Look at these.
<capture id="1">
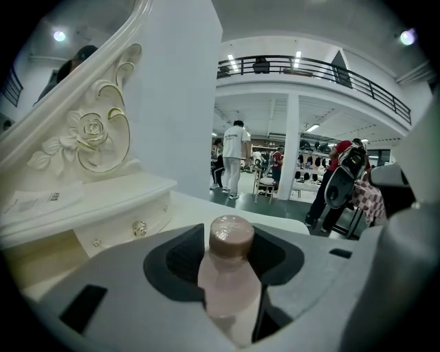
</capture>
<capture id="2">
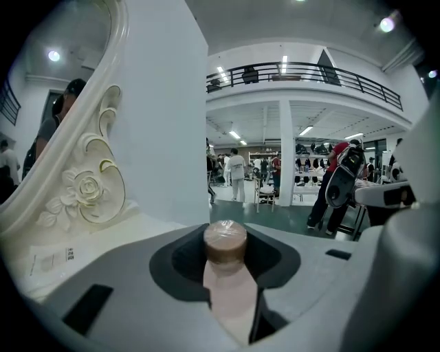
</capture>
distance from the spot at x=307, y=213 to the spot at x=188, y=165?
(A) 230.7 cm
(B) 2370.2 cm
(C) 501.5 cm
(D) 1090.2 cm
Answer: A
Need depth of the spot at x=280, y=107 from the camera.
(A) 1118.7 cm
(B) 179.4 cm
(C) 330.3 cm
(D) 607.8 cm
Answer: B
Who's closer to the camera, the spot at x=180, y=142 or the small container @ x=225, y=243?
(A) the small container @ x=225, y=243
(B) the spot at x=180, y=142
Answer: A
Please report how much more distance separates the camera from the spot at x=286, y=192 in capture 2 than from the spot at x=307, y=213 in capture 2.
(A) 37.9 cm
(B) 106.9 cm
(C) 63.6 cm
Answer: A
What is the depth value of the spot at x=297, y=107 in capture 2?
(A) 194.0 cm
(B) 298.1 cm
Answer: A
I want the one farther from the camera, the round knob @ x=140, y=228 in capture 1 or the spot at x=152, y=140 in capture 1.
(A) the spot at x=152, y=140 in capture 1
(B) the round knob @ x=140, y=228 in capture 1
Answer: A
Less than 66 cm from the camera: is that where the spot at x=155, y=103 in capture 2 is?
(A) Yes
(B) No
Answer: A
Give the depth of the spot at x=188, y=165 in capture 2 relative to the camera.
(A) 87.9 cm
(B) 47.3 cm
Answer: B
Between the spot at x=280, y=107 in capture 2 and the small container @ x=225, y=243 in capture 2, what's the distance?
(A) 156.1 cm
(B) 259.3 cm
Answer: B
